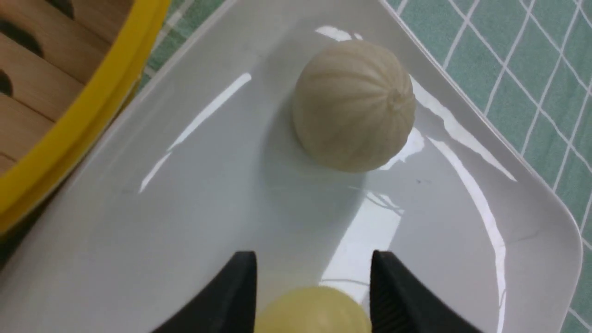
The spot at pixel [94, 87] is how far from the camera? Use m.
0.089 m.

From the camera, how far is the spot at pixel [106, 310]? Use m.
0.138 m.

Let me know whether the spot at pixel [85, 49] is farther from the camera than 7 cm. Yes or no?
Yes.

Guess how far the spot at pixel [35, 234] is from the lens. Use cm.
11.9 cm.

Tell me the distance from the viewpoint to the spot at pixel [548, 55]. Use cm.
28.4 cm.

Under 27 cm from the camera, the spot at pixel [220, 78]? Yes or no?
Yes.

